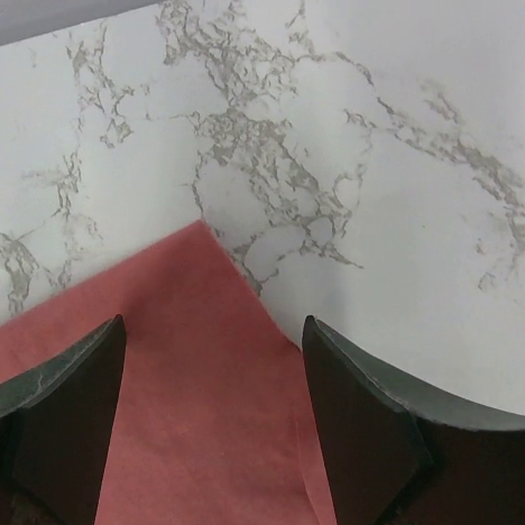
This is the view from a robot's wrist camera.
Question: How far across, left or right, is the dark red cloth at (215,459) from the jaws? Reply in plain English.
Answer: The off-center distance of the dark red cloth from the gripper centerline is 0.1 centimeters right.

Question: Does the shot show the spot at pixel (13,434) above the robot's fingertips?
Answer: No.

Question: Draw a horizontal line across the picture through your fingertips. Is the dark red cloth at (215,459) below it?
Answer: Yes.

